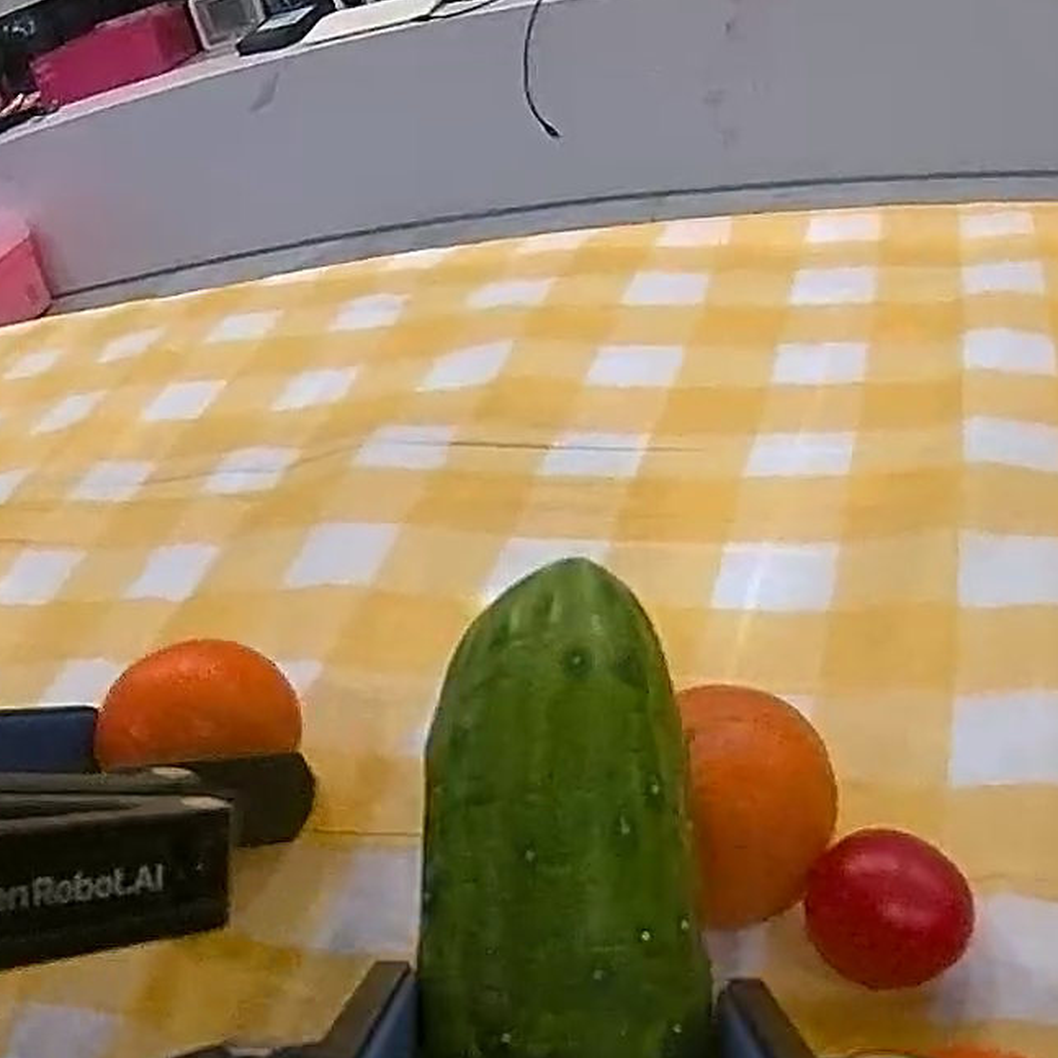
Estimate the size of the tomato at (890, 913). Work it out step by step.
Physical size ≈ 3.1 cm
Opposite edges: (840, 840), (935, 979)
Size in the image = √((935 − 840)² + (979 − 840)²) = 168 px
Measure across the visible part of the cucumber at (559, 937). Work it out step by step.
Physical size ≈ 3.3 cm
Opposite edges: (417, 952), (702, 923)
Size in the image = √((702 − 417)² + (952 − 923)²) = 286 px
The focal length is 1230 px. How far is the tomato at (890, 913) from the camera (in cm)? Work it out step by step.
Depth = focal length × physical size / size in the image = 1230 × 3.1 / 168 = 22.7 cm
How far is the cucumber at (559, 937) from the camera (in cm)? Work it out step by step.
Depth = focal length × physical size / size in the image = 1230 × 3.3 / 286 = 14.2 cm
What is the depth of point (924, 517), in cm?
31.5
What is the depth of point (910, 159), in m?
1.505
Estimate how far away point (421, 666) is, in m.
0.312
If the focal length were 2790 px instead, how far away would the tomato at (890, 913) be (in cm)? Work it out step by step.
Depth = focal length × physical size / size in the image = 2790 × 3.1 / 168 = 51.5 cm
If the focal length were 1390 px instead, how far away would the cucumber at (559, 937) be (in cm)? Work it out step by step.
Depth = focal length × physical size / size in the image = 1390 × 3.3 / 286 = 16.0 cm
